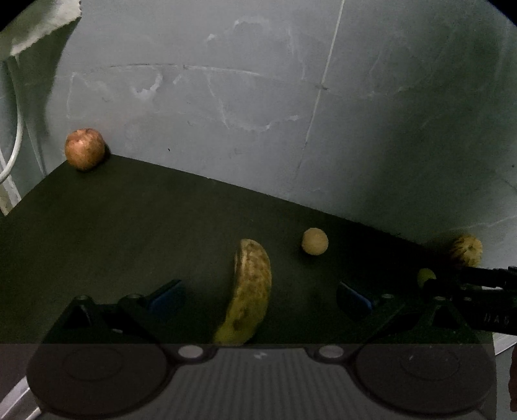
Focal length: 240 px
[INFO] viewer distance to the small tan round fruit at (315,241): 22.7 cm.
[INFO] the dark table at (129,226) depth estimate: 22.9 cm.
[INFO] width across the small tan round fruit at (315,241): 2.7 cm.
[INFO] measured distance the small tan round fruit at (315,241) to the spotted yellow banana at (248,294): 9.1 cm.
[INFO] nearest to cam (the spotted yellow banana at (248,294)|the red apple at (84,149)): The spotted yellow banana.
